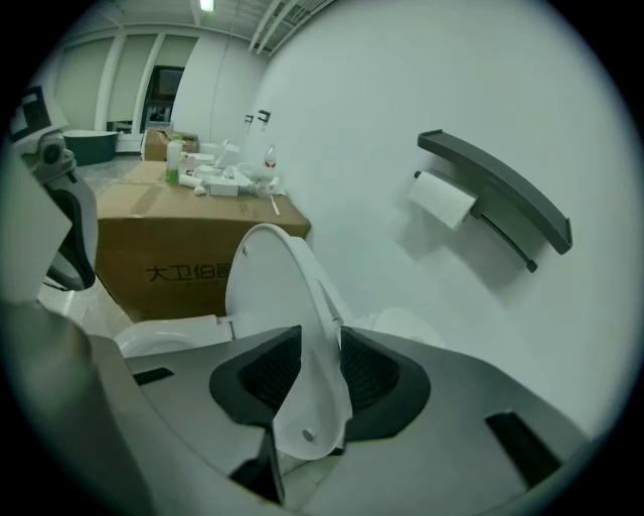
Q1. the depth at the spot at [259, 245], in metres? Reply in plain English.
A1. The range from the camera to the spot at [259, 245] is 0.212m.

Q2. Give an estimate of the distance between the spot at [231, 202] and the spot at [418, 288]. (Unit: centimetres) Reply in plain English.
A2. As the crow flies, the spot at [231, 202] to the spot at [418, 288] is 63.9cm.

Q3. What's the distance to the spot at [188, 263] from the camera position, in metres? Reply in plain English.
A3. The spot at [188, 263] is at a depth of 0.420m.

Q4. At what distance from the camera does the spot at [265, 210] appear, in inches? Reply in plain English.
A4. The spot at [265, 210] is at a depth of 21.5in.

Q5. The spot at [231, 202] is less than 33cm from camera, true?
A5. No

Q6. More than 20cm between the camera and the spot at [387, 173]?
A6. Yes

